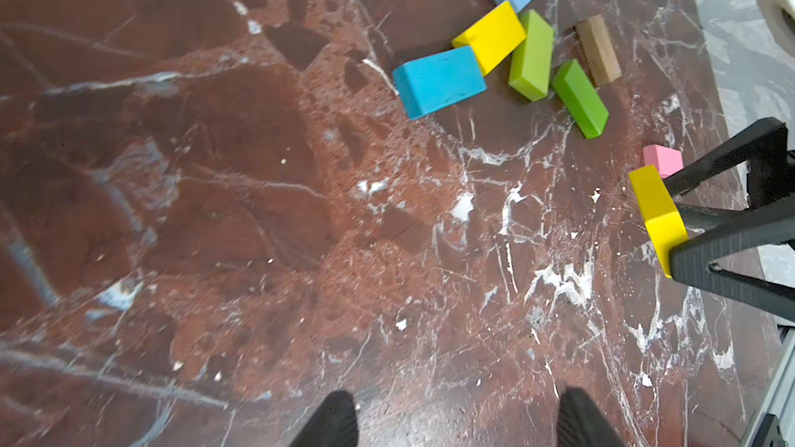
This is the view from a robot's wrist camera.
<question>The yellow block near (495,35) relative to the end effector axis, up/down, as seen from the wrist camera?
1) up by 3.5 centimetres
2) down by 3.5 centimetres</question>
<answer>1</answer>
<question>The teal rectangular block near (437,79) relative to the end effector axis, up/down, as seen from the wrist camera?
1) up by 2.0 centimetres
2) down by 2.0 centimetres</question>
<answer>1</answer>
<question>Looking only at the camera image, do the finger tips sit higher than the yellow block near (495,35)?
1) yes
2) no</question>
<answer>2</answer>
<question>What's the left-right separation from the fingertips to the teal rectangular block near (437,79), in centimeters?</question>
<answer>Left by 1.2 centimetres.</answer>
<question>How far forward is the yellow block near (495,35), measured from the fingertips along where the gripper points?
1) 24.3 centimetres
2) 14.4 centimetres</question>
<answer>1</answer>
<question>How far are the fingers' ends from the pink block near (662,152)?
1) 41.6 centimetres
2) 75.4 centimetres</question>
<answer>1</answer>
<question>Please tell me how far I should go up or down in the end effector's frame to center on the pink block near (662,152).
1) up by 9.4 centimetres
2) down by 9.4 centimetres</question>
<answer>2</answer>
